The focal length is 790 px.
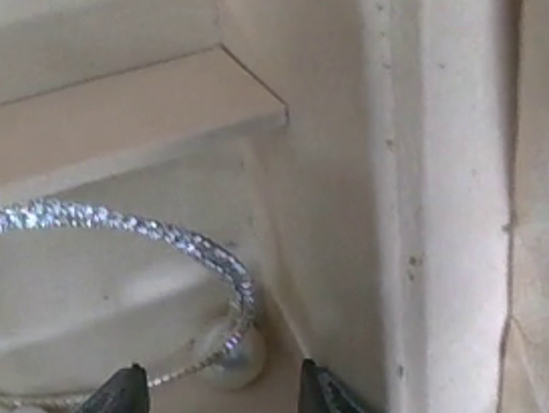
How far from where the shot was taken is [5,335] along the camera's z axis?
0.504 ft

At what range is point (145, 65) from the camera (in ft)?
0.460

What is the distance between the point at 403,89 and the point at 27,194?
5.4 cm

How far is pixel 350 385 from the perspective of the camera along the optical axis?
0.436 feet

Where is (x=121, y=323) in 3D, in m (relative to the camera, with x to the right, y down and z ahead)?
(-0.032, 0.024, 0.162)

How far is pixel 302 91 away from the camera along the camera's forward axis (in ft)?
0.378

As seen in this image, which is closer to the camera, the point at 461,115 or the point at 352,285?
the point at 461,115

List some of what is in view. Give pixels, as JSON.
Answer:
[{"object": "silver bracelet hoop", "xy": [47, 214]}]

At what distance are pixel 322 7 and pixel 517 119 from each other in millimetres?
29

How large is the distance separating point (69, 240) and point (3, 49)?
0.038 m

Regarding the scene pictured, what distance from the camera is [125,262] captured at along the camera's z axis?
15.7 centimetres

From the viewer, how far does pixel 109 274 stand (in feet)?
0.514

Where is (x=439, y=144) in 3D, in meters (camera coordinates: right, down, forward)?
(0.020, -0.008, 0.099)

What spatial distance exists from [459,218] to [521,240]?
0.035 feet

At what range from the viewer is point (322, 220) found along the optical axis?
12.3 centimetres

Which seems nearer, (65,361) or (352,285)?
(352,285)

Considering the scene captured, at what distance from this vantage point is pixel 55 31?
5.23 inches
